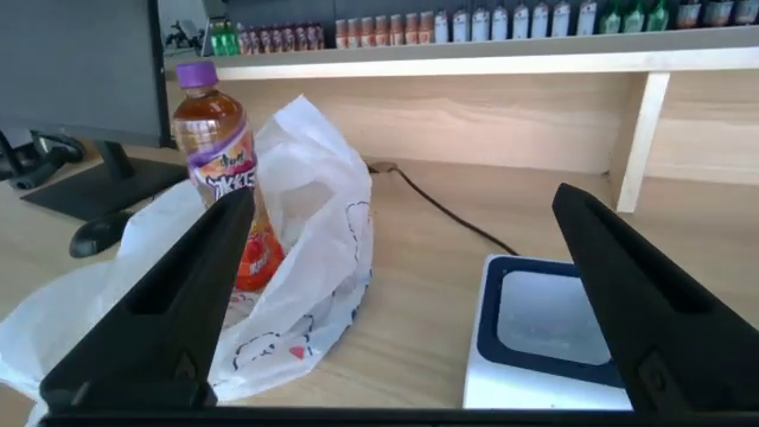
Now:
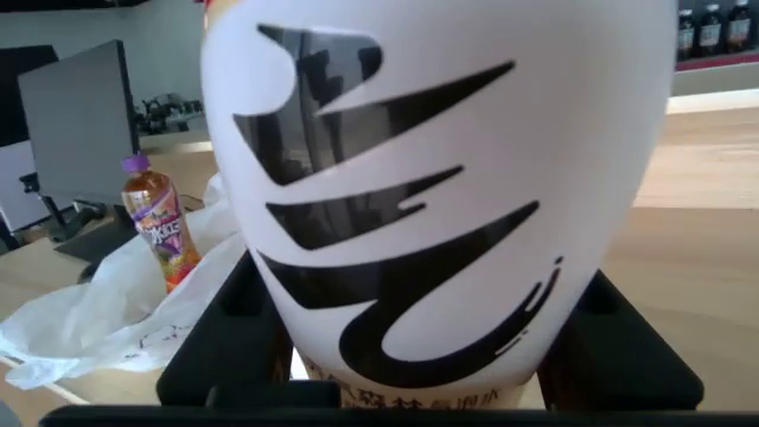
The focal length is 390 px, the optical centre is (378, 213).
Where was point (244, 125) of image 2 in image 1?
out of view
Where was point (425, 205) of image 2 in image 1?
out of view
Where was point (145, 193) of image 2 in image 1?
[211, 125]
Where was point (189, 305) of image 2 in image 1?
[293, 300]
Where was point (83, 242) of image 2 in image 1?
[64, 192]
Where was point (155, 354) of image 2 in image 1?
[252, 377]
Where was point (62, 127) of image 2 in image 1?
[30, 30]
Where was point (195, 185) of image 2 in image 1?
hidden
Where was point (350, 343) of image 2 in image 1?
out of view
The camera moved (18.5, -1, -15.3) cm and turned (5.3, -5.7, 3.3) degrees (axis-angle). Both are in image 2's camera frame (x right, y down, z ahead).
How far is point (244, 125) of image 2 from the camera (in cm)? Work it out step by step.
In image 1: out of view, so can't triangulate
Depth ≈ 5.5 cm
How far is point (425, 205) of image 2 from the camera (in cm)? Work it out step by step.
In image 1: out of view, so can't triangulate
Depth ≈ 5.3 cm
